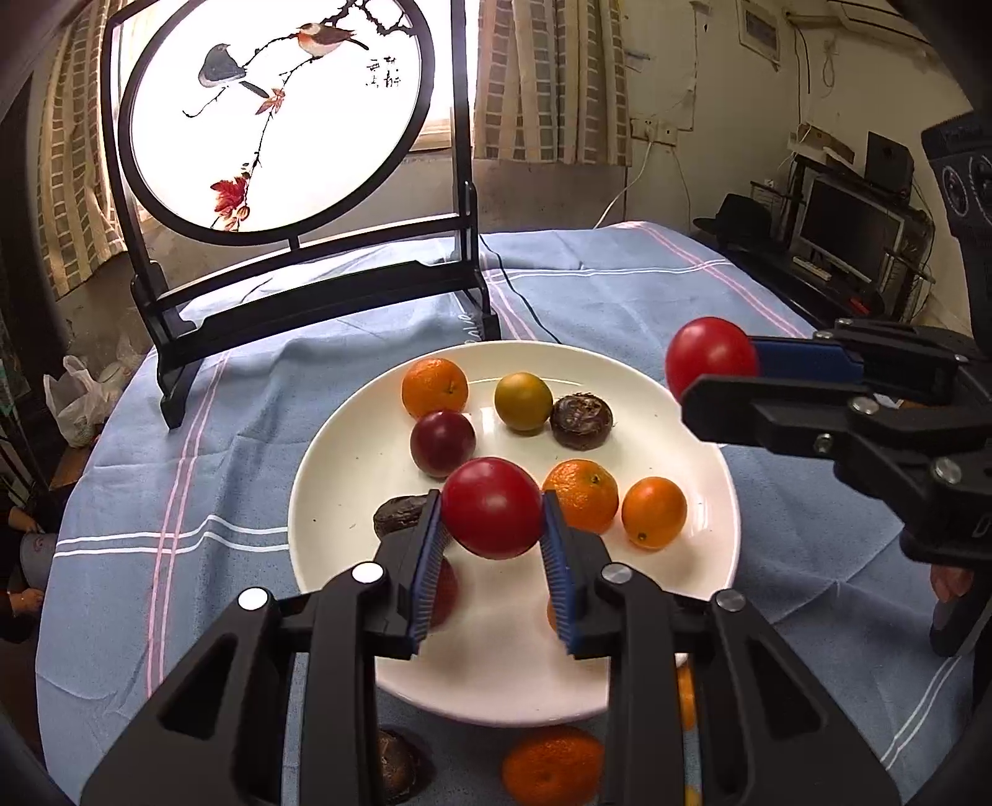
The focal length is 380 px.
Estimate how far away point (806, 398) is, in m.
0.067
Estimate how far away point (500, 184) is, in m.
0.946
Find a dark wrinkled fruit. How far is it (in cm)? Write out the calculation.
Pixel: (580, 418)
Endpoints: (550, 421), (612, 421)
Size in the image = 612 - 550 = 62 px
True size: about 4.1 cm
Distance from the camera = focal length * true size / size in the image = 380 * 4.1 / 62 = 25.1 cm
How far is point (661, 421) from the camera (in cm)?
24.4
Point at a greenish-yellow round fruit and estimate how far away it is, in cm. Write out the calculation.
Pixel: (521, 398)
Endpoints: (501, 379), (543, 422)
Size in the image = sqrt((543 - 501)^2 + (422 - 379)^2) = 60 px
True size: about 3.9 cm
Distance from the camera = focal length * true size / size in the image = 380 * 3.9 / 60 = 24.7 cm
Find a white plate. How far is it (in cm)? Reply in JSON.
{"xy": [494, 664], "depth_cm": 14.9}
